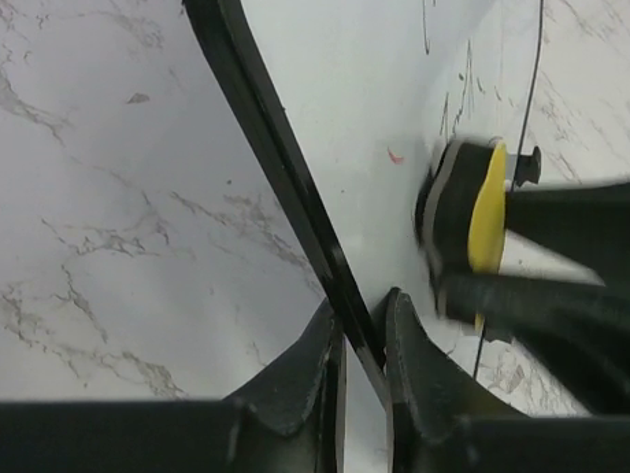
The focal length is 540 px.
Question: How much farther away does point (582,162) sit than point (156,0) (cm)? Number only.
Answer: 19.1

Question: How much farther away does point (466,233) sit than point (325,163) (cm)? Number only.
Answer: 3.7

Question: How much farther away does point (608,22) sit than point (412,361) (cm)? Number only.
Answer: 55.9

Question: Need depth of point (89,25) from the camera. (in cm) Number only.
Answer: 28.7

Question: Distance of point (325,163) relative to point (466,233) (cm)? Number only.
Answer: 5.7

